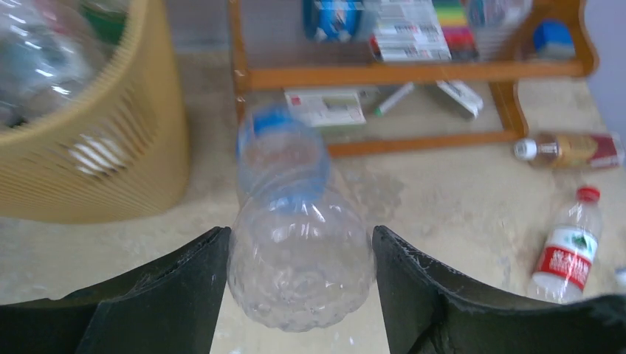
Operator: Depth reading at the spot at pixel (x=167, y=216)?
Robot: 0.428 m
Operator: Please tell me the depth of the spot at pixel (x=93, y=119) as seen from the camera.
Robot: 0.167 m
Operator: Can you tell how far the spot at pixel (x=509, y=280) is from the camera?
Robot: 0.505 m
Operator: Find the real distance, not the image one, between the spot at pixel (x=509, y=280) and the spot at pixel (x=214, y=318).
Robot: 0.529 m
